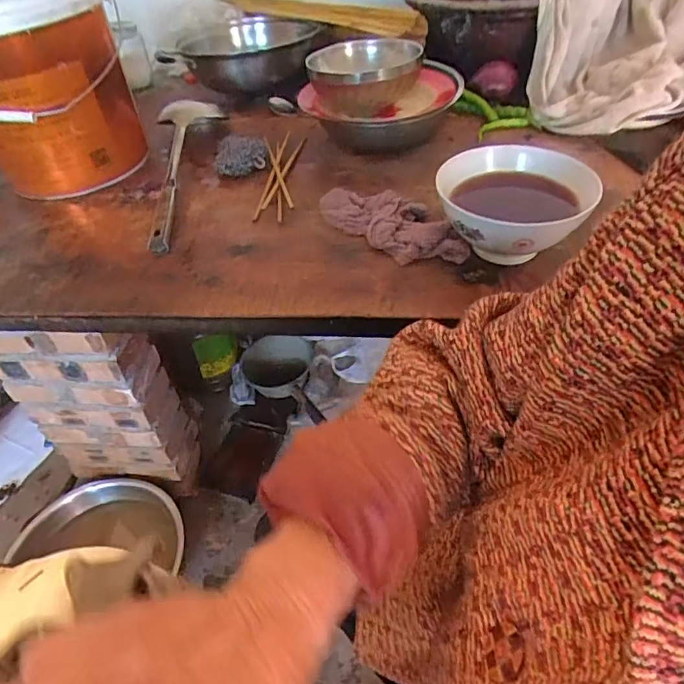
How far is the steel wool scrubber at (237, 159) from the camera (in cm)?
79.3
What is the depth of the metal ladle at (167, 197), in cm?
76.0
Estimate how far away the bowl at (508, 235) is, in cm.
59.8
